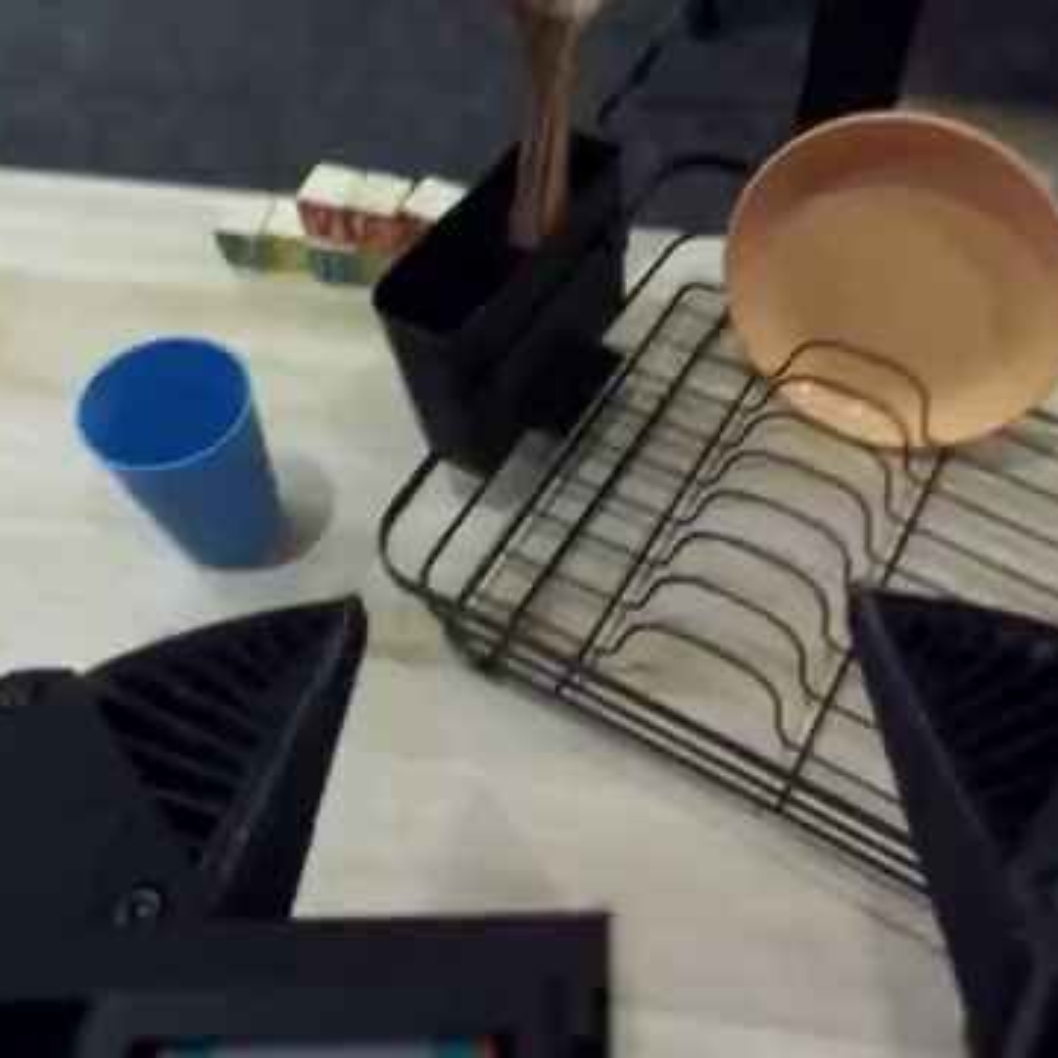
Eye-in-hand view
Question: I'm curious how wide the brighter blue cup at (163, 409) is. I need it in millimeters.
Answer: 61 millimeters

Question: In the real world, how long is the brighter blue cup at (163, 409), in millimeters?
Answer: 113 millimeters

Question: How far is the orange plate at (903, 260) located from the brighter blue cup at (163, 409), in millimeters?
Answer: 371 millimeters

